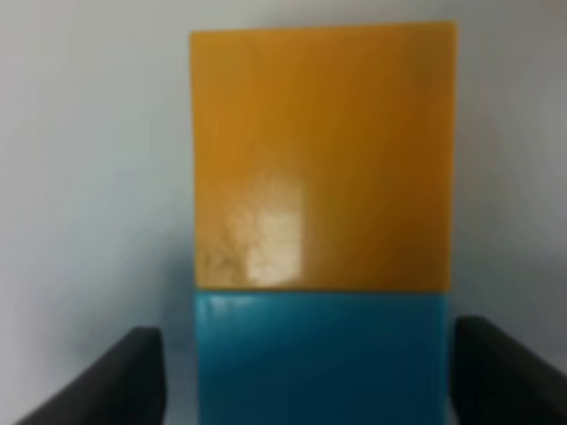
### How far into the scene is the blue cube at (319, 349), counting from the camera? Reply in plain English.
The camera is 9.5 centimeters from the blue cube at (319, 349).

